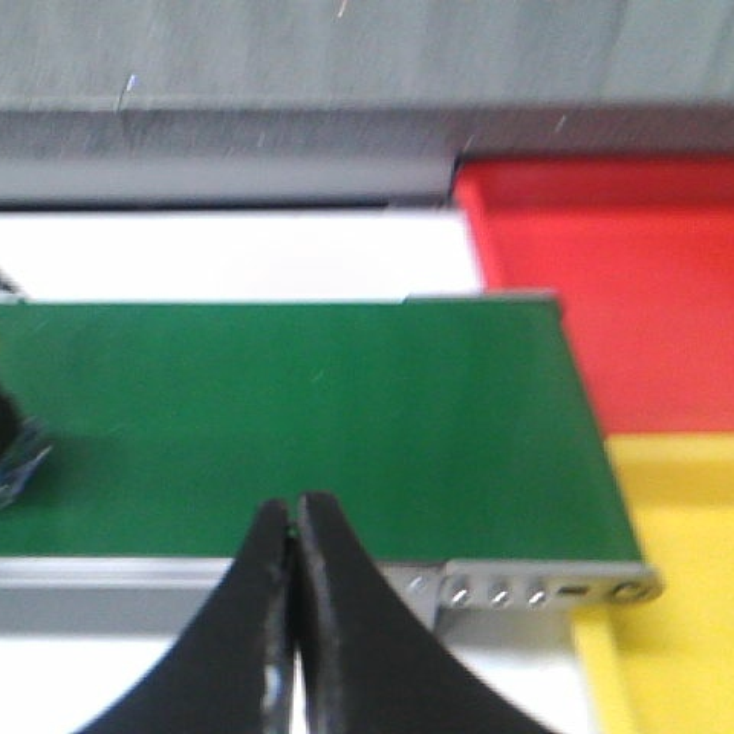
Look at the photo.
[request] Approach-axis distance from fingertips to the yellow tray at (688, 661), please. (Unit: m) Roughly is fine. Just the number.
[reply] 0.15
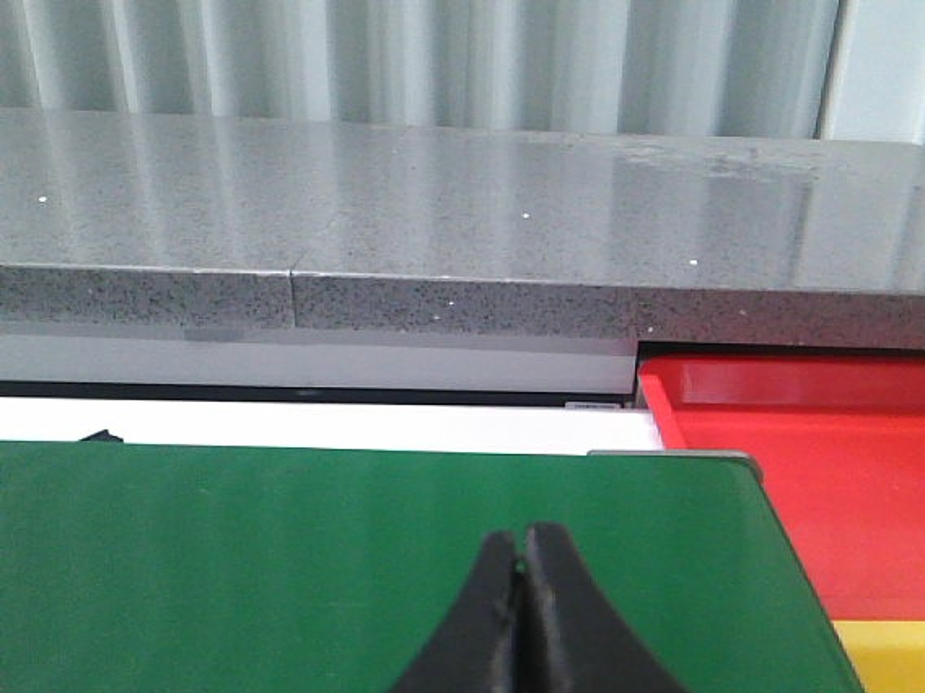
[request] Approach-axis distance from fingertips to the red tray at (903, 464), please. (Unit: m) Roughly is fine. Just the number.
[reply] 0.34
